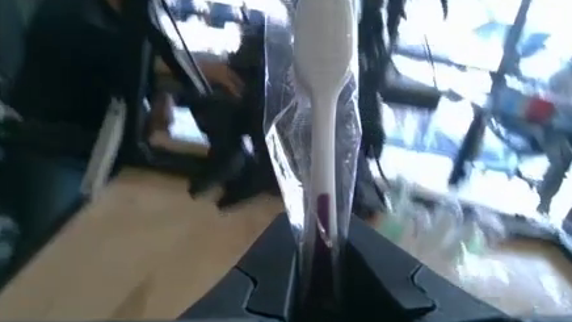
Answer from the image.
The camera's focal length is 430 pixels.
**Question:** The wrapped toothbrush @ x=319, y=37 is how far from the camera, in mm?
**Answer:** Somewhere near 93 mm.

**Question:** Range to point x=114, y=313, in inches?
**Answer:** Looks like 15.4 in.

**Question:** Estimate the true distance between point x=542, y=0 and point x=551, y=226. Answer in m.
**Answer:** Around 3.281 m.

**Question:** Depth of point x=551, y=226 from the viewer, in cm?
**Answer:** Around 74.2 cm.

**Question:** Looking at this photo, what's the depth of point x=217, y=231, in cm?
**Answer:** Roughly 55.1 cm.

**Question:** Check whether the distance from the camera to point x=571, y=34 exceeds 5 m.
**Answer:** no

